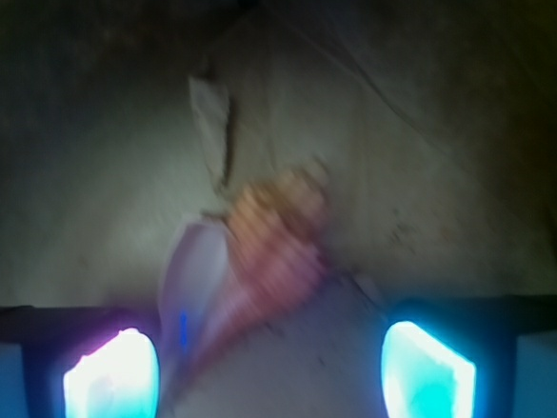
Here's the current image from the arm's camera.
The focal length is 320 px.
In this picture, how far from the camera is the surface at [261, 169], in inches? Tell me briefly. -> Looking through the camera, the surface at [261, 169] is about 3.7 inches away.
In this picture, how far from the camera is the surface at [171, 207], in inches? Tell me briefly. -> Looking through the camera, the surface at [171, 207] is about 3.6 inches away.
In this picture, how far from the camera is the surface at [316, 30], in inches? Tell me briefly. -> Looking through the camera, the surface at [316, 30] is about 3.8 inches away.
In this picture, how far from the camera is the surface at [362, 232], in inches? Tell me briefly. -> Looking through the camera, the surface at [362, 232] is about 3.7 inches away.
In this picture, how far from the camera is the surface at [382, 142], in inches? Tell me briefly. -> Looking through the camera, the surface at [382, 142] is about 3.8 inches away.
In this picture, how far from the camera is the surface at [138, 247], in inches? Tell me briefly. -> Looking through the camera, the surface at [138, 247] is about 3.5 inches away.
